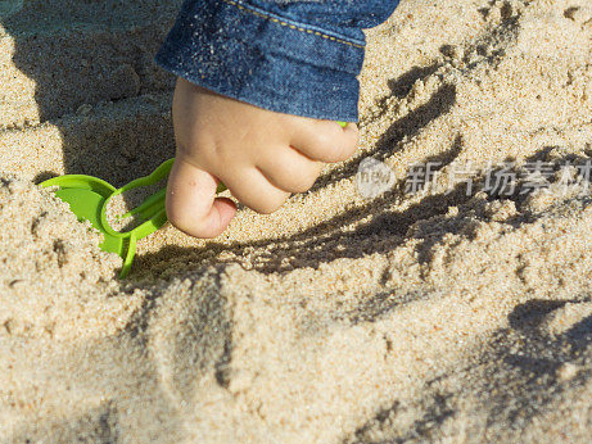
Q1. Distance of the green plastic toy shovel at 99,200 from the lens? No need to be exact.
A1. About 17 inches.

